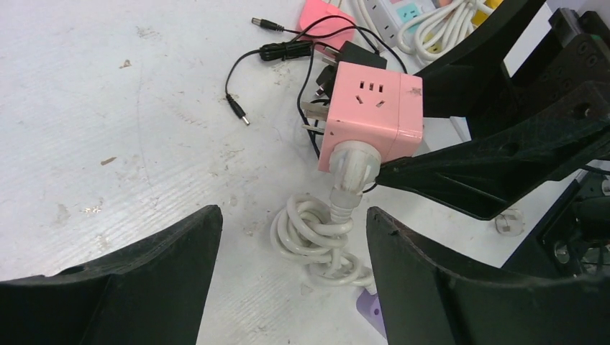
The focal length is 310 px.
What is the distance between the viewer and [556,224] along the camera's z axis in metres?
0.43

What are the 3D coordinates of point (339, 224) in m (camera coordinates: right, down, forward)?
(0.025, 0.034, 0.217)

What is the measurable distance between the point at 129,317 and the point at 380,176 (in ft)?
0.54

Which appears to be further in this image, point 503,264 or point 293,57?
point 503,264

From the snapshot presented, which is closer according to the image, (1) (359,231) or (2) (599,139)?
(2) (599,139)

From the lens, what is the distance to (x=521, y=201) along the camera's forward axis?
42.9cm

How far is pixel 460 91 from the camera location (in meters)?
0.23

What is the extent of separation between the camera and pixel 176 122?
292 millimetres

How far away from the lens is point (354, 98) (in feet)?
0.64

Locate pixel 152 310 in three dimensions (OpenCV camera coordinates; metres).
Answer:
(-0.041, 0.036, 0.084)

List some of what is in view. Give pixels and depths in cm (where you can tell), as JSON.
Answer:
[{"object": "round white plastic plug", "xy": [352, 169], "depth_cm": 19.0}, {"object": "twisted white cord", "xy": [313, 237]}]

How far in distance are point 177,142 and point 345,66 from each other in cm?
17.1

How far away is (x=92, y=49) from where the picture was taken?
278mm

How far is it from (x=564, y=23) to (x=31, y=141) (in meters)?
0.38

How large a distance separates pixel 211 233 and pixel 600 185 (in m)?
0.62

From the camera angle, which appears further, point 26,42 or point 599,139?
point 26,42

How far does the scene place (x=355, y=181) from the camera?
191 mm

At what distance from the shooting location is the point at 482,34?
20.1 cm
